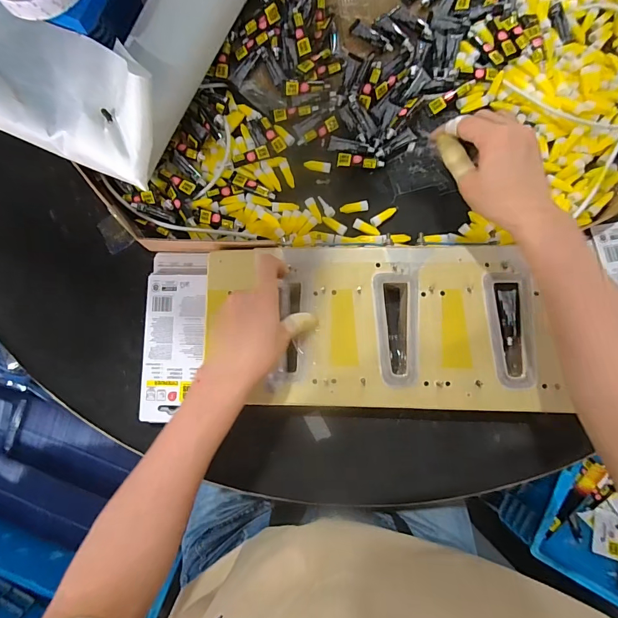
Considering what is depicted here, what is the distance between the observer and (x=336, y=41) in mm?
452

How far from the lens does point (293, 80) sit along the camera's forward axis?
1.483ft

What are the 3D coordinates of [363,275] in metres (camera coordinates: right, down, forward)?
(0.055, -0.036, 0.398)

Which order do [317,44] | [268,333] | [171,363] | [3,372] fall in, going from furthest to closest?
[3,372] > [317,44] > [171,363] > [268,333]

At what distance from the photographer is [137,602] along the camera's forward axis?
0.26 meters

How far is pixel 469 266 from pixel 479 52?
0.27 m

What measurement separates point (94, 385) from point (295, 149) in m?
0.37

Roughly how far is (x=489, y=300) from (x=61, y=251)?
0.50 m

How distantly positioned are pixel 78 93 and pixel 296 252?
11.10 inches

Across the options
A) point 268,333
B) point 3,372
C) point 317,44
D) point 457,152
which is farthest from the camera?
point 3,372

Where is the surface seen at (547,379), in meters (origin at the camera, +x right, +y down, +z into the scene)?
(0.225, 0.067, 0.389)

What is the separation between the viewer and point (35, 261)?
1.458ft

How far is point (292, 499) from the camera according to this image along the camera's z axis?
419 millimetres

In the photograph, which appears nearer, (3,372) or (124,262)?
(124,262)

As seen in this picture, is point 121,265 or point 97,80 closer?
point 97,80

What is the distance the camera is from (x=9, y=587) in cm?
55.6

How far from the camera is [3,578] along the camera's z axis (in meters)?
0.56

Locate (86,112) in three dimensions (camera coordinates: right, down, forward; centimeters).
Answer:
(-23.1, -20.4, 36.4)

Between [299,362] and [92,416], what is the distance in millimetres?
252

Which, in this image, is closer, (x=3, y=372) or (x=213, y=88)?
(x=213, y=88)

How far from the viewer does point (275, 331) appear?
32.9 cm

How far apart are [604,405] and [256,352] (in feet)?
0.84

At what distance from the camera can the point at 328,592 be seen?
233 millimetres
